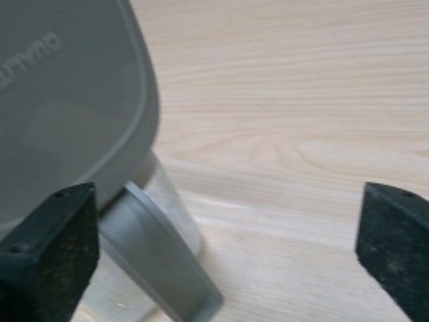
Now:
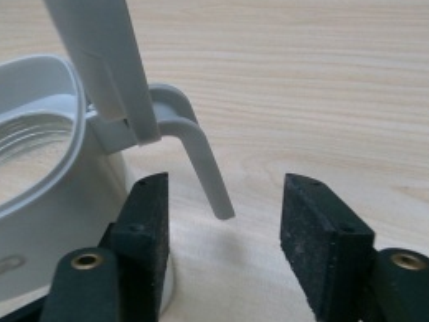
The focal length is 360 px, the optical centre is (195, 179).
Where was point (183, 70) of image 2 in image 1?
[217, 78]
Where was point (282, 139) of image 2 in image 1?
[310, 124]
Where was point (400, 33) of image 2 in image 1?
[415, 23]
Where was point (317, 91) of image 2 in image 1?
[340, 81]
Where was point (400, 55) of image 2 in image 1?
[416, 41]
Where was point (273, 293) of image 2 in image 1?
[309, 248]
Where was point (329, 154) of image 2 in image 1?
[353, 131]
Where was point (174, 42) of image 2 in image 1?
[206, 56]
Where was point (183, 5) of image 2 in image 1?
[213, 26]
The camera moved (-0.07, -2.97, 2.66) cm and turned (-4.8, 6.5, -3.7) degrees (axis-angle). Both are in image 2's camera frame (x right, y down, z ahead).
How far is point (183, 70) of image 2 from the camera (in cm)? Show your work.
Match in image 1: (217, 78)
Lens distortion: small
Corrected for the turn = (217, 78) rotated by (4.8, -6.5, 3.7) degrees = (184, 45)
Parallax in y = 45 - 70 = -25 px
Pixels from centre = 45 - 179 = -134 px
Depth = (focal length × move down - pixels from centre × move ahead) / parallax = (360 × (-2.97) - (-134) × 2.66) / (-25) = (-1069.2 - (-356.44)) / (-25) = -712.76 / (-25) = 28.5 cm
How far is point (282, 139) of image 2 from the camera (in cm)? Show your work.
Match in image 1: (310, 124)
Lens distortion: small
Corrected for the turn = (310, 124) rotated by (4.8, -6.5, 3.7) degrees = (272, 101)
Parallax in y = 101 - 139 = -38 px
Pixels from centre = 101 - 179 = -78 px
Depth = (focal length × move down - pixels from centre × move ahead) / parallax = (360 × (-2.97) - (-78) × 2.66) / (-38) = (-1069.2 - (-207.48)) / (-38) = -861.72 / (-38) = 22.7 cm
